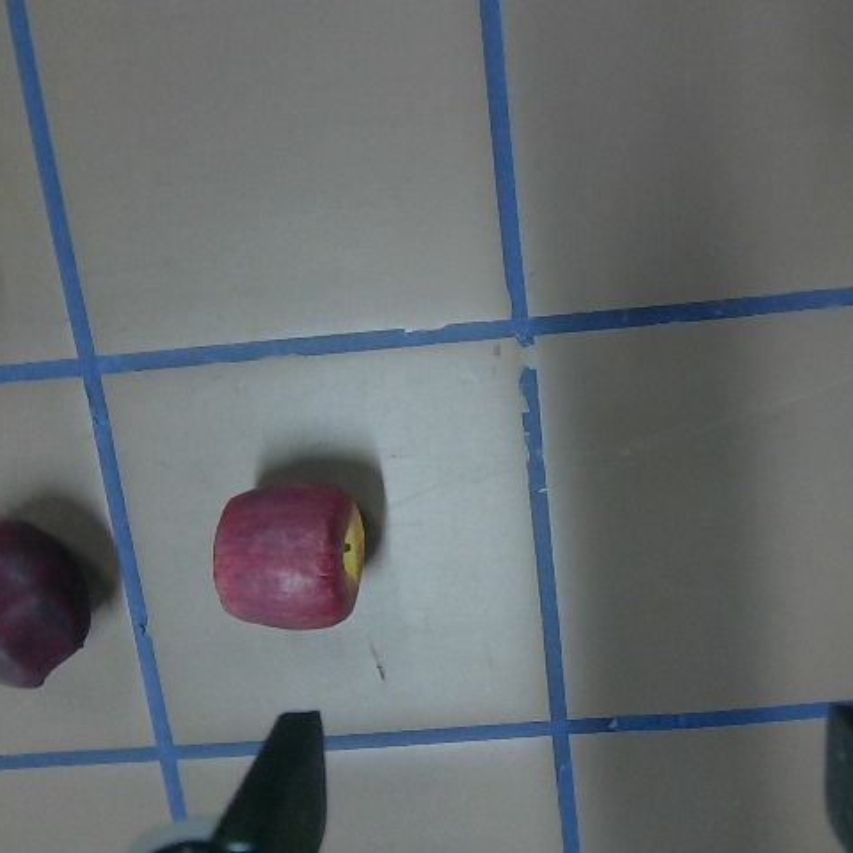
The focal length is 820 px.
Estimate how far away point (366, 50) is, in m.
0.412
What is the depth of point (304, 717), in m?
0.143
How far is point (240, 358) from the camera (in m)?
0.450
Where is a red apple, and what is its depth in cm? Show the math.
Pixel: (290, 541)
Endpoints: (214, 556), (363, 556)
Apparent size = 363 − 214 = 149 px
Physical size ≈ 7.5 cm
Depth = focal length × physical size / apparent size = 820 × 7.5 / 149 = 41.3 cm
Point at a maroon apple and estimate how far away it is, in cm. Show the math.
Pixel: (9, 587)
Endpoints: (11, 523), (11, 685)
Apparent size = 685 − 523 = 162 px
Physical size ≈ 8.7 cm
Depth = focal length × physical size / apparent size = 820 × 8.7 / 162 = 44.0 cm
